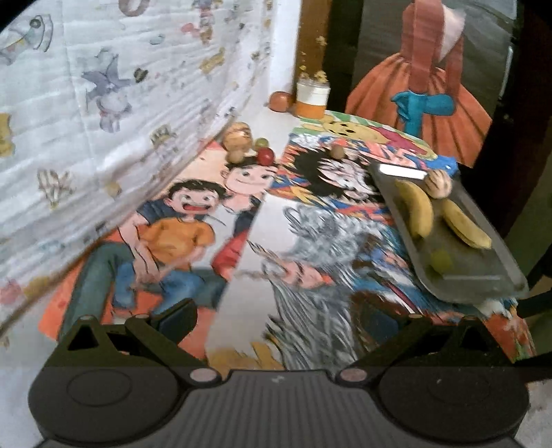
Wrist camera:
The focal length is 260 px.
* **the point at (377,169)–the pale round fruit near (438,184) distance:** 11.4 cm
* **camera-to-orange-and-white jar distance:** 56.8 cm
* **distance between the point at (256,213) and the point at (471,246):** 29.4 cm
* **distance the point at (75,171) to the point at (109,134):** 4.5 cm
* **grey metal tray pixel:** (483,275)
